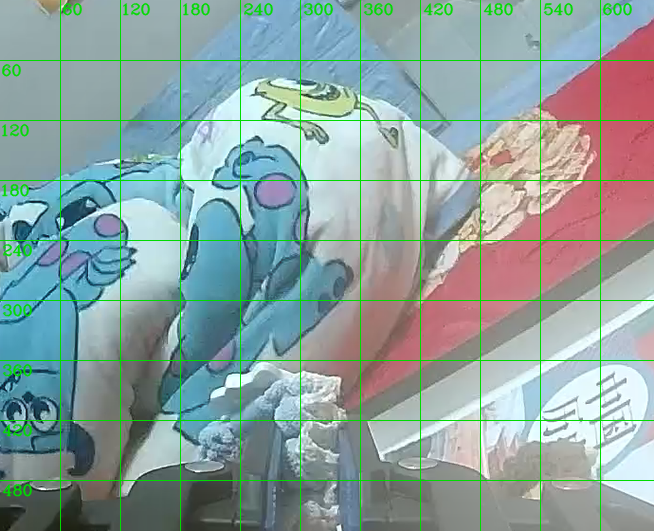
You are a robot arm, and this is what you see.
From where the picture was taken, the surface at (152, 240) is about 678 millimetres away.
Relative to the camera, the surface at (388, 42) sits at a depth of 1284 millimetres.
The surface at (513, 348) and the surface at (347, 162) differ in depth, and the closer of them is the surface at (513, 348).
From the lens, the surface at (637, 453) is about 296 millimetres away.
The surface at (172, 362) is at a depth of 627 millimetres.
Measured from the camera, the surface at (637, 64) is 688 millimetres away.
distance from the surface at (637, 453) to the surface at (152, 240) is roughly 507 millimetres
